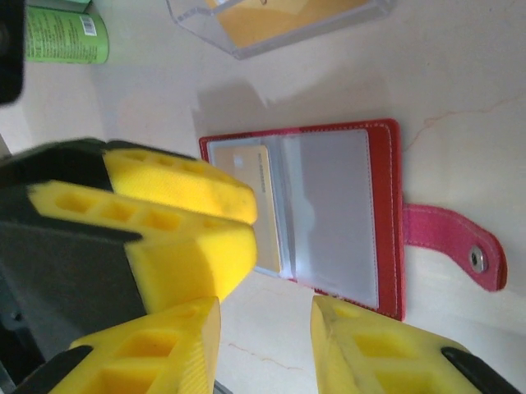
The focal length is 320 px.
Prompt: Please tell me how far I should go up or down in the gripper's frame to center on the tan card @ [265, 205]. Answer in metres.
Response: The up/down offset of the tan card @ [265, 205] from the tool axis, in the tool frame, is 0.025 metres down.

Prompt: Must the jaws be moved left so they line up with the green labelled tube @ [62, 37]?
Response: Yes.

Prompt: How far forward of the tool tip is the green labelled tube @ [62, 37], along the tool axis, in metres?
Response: About 0.273 metres.

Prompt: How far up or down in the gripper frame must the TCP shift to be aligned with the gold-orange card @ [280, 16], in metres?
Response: The up/down move of the end effector in its own frame that lines it up with the gold-orange card @ [280, 16] is 0.081 metres up.

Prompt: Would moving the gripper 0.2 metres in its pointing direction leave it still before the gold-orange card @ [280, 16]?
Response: No.

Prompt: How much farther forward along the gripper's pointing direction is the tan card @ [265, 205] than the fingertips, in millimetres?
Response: 113 millimetres from the fingertips.

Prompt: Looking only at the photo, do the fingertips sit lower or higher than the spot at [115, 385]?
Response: The fingertips are higher in the photo.

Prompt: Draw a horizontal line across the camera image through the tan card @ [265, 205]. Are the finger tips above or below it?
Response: The finger tips appear below the tan card @ [265, 205] in the camera image.

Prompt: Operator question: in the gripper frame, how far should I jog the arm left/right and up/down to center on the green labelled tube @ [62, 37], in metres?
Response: Move the gripper 0.195 metres left and 0.071 metres up.

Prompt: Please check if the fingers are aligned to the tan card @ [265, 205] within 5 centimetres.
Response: Yes.

